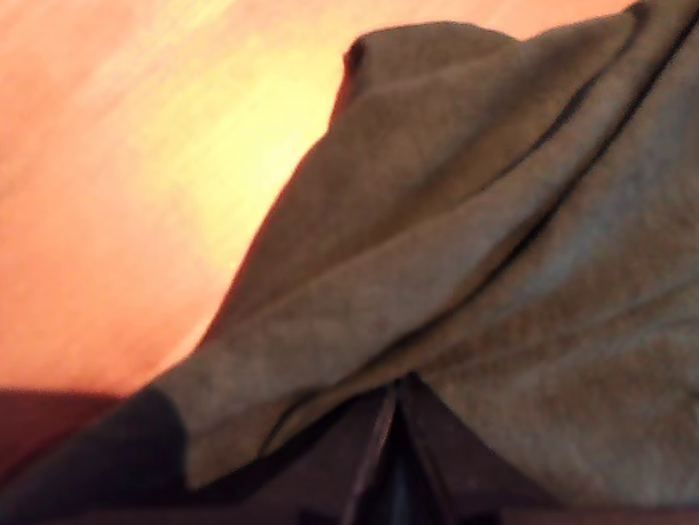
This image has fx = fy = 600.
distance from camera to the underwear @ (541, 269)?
13.6 centimeters

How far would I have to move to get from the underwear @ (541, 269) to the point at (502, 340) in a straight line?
1.9 centimeters

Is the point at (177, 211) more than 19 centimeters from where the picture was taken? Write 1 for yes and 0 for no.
0

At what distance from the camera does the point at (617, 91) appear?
14.3 centimeters

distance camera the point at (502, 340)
13.7 centimeters

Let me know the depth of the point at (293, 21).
14.7 centimeters

